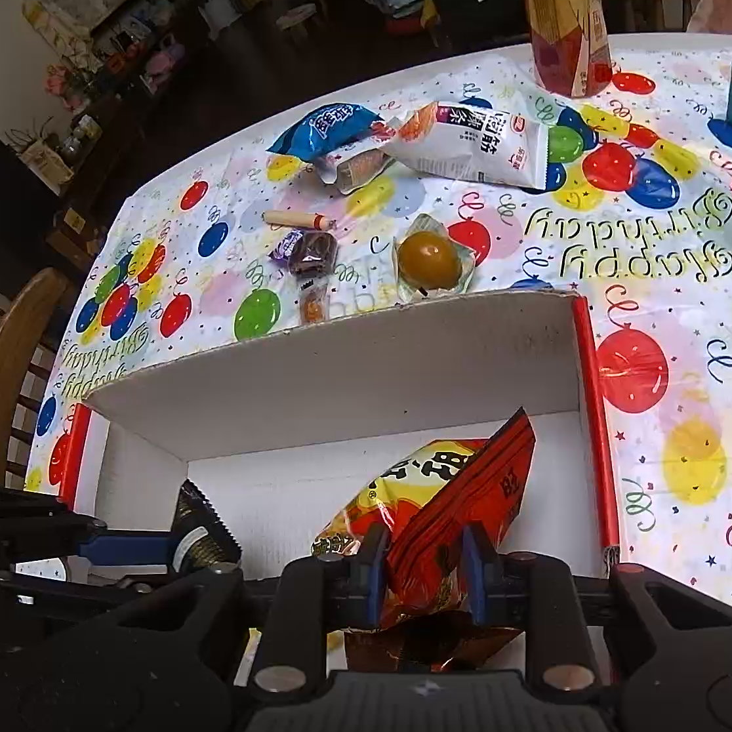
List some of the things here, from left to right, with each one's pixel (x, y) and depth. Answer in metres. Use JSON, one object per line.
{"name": "black snack wrapper", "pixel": [199, 539], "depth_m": 0.215}
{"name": "white cardboard box", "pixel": [280, 431], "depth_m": 0.286}
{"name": "purple wrapped candy", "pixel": [315, 254], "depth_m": 0.347}
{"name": "blue snack bag", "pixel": [326, 128], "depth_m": 0.352}
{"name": "white snack bag", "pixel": [353, 165], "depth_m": 0.373}
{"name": "wrapped brown egg", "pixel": [427, 262], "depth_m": 0.307}
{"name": "white snack bag", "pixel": [456, 141], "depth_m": 0.337}

